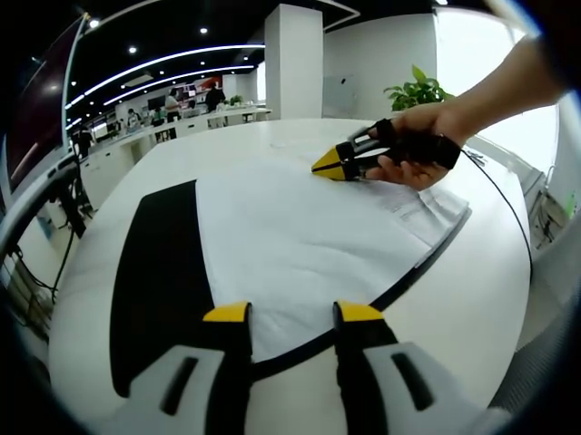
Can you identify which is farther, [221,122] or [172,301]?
[221,122]

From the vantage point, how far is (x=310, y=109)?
2.673 meters

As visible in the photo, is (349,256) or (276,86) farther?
(276,86)

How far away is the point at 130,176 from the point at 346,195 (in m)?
0.552

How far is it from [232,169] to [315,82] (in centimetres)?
295.0

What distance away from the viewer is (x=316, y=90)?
2.517 m

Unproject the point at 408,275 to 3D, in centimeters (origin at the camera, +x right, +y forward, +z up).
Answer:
(10.3, 14.1, -5.1)

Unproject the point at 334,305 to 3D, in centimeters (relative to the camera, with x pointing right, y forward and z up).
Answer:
(2.7, 11.1, -5.7)

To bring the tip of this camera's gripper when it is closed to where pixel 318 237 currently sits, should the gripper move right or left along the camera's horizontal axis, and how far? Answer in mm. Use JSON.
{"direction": "right", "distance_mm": 20}

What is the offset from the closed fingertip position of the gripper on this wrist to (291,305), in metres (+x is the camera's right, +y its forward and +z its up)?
(-0.004, 0.006, -0.002)

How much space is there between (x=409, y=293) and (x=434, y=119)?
0.185 meters

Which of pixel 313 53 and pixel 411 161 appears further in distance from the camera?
pixel 313 53

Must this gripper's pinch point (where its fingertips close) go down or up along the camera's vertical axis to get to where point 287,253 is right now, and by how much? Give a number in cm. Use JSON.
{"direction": "up", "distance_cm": 2.8}

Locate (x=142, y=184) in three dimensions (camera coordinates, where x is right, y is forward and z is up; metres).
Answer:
(-0.327, 0.319, 0.073)

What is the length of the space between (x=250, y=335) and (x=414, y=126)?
256 mm

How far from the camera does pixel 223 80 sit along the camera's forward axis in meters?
5.031

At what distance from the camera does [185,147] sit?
56.0cm

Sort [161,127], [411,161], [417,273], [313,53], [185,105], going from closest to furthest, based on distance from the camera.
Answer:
[417,273]
[411,161]
[161,127]
[313,53]
[185,105]

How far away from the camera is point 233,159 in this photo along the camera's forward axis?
392 mm

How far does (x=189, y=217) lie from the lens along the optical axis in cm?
21.3

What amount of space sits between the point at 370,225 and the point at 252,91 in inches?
286.39

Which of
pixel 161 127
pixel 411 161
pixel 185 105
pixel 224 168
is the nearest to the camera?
pixel 411 161

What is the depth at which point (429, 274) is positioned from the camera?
139 mm

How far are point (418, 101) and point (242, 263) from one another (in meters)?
0.933

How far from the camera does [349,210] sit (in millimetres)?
206

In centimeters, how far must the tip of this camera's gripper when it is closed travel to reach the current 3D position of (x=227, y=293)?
5.5

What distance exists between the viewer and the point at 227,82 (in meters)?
5.134
